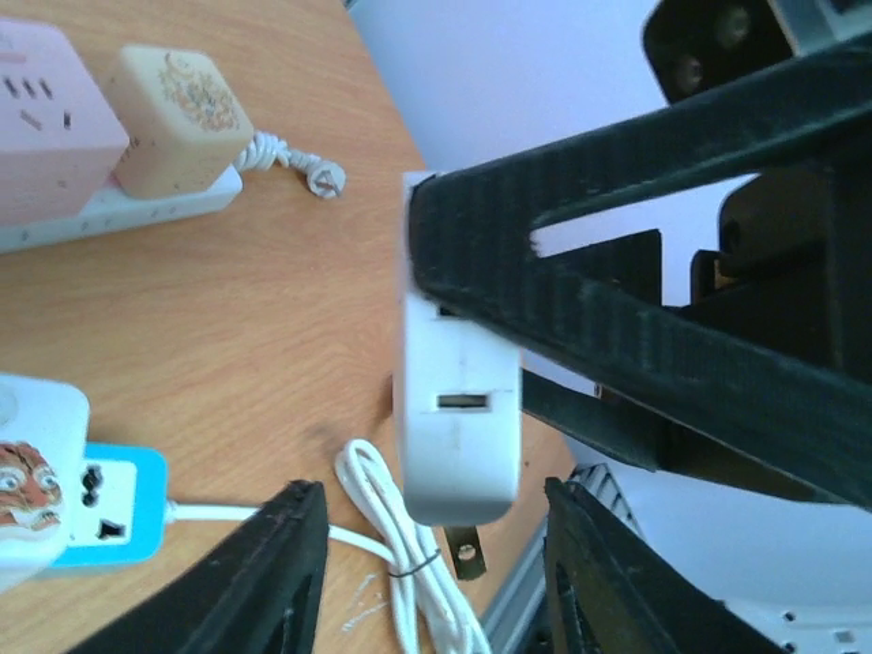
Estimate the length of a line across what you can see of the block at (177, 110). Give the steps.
Real span ≈ 7.5 cm
Edge pixels: (168, 50), (190, 192)
Span in pixels = √((190 − 168)² + (192 − 50)²) = 144 px
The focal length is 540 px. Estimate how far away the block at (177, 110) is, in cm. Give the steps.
Distance = focal length × real span / span in pixels = 540 × 7.5 / 144 = 28.1 cm
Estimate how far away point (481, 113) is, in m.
0.669
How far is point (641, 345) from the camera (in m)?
0.064
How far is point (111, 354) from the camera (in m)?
0.277
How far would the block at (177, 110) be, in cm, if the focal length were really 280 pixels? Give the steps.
Distance = focal length × real span / span in pixels = 280 × 7.5 / 144 = 14.6 cm
